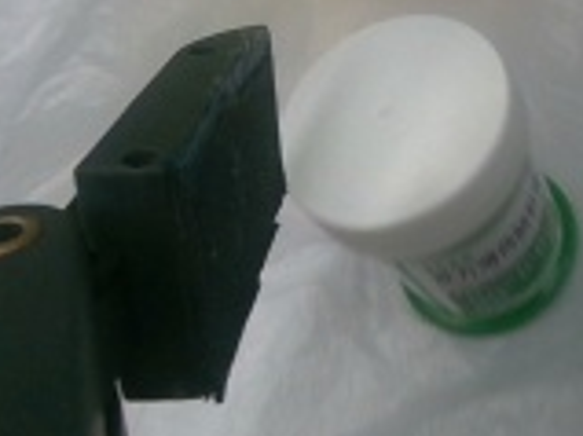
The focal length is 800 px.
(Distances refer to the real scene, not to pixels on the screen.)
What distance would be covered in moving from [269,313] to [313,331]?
13mm

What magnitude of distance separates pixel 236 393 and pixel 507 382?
0.200ft

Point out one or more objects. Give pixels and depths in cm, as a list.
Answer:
- small bottle (427, 155): 11.8 cm

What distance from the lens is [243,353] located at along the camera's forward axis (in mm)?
186

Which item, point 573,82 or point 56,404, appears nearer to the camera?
point 56,404

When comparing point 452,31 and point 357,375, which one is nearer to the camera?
point 452,31

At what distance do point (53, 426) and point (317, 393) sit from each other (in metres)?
0.116

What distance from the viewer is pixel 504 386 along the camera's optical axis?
0.152m

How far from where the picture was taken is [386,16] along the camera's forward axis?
210mm

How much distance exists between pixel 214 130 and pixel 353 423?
95mm

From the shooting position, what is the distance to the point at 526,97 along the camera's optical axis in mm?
177

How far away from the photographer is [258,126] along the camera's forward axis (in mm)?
104

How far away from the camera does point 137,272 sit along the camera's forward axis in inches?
3.28

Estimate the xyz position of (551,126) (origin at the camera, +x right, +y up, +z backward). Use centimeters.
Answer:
(5.8, 2.0, -17.1)

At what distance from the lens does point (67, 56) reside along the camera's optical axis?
0.270m

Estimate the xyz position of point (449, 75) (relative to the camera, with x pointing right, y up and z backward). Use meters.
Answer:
(0.025, 0.023, -0.123)

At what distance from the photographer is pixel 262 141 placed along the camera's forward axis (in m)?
0.105
